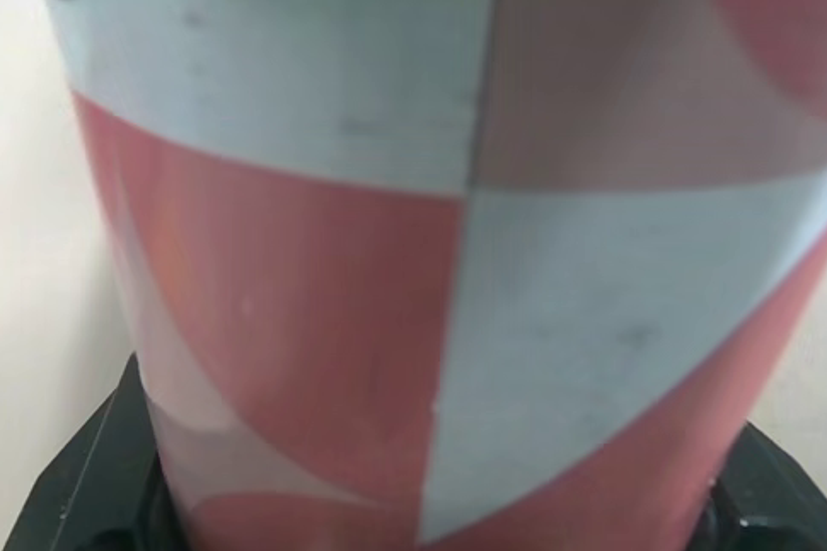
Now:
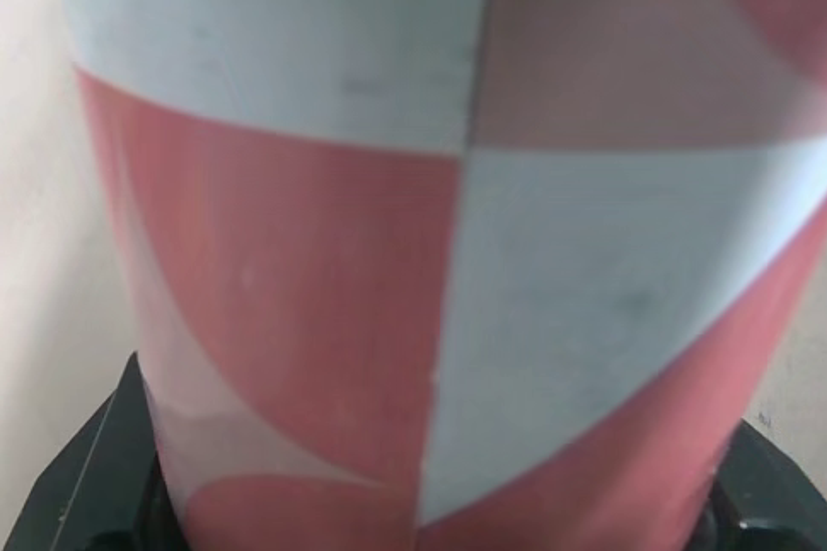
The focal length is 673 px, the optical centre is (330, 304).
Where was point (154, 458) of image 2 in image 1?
on the gripper
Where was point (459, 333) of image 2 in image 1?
moved
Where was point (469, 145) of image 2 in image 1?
moved
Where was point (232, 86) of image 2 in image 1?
moved
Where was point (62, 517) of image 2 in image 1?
on the gripper
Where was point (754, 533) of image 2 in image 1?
on the gripper
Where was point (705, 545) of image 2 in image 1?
on the gripper
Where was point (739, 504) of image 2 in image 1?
on the gripper
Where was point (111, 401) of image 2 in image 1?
on the gripper
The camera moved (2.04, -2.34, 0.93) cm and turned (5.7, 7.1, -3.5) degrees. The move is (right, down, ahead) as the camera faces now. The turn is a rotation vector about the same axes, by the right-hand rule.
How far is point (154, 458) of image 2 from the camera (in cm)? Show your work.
Same point in image 1: it moves with the camera, so can't triangulate
Depth ≈ 6.3 cm
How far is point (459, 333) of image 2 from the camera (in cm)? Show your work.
Same point in image 1: it moved, so can't triangulate
Depth ≈ 4.9 cm
